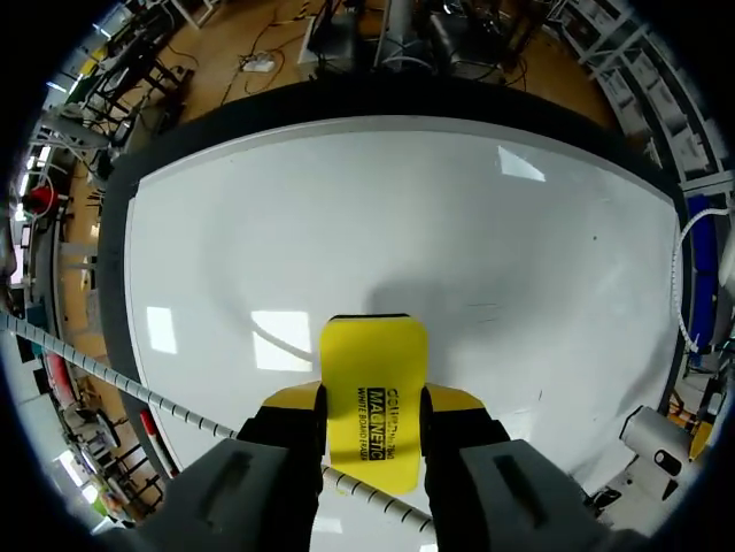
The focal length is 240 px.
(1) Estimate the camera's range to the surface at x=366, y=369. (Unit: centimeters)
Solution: 9.6
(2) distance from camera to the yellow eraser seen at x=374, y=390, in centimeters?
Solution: 9.5
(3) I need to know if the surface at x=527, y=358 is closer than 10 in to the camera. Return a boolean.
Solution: True
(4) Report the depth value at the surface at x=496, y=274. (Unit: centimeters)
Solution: 16.5
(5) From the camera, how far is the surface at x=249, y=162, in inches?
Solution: 6.6
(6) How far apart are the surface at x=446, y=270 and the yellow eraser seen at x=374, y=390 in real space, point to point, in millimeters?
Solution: 102
